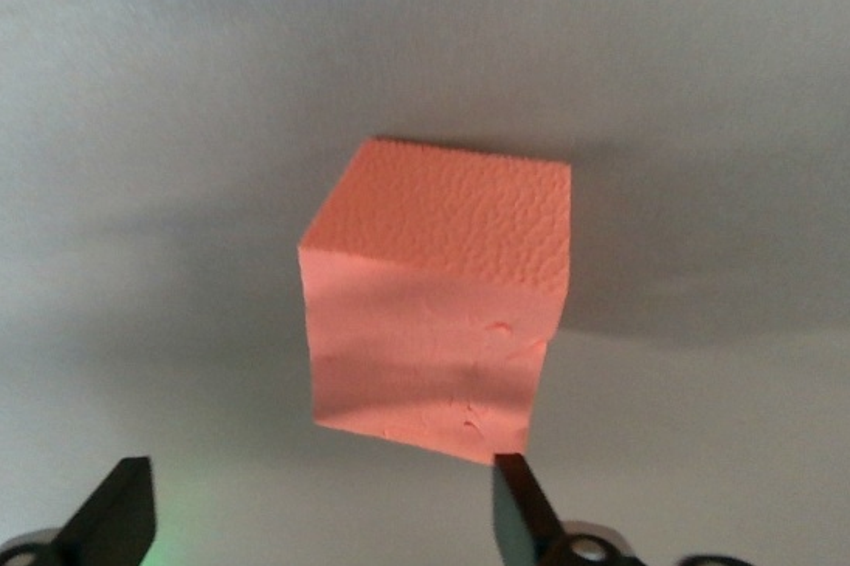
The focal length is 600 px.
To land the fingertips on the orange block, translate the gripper 26 millimeters right, 62 millimeters up and 24 millimeters back.
